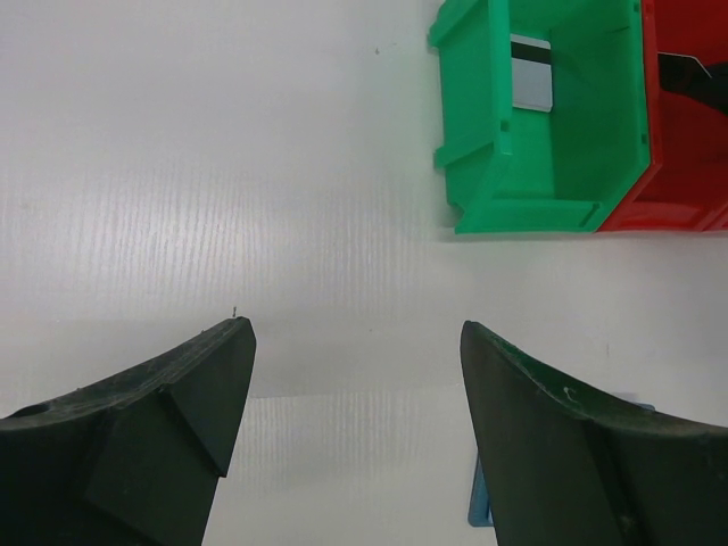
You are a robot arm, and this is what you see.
camera range to the green bin located at column 569, row 171: 34.5 cm
depth gap point column 644, row 371 vs point column 48, row 375: 15.4 cm
point column 590, row 23 depth beyond point column 157, row 477: 23.6 cm
point column 361, row 168 z distance from camera: 30.7 cm
deeper of point column 568, row 296 and point column 42, row 397: point column 568, row 296
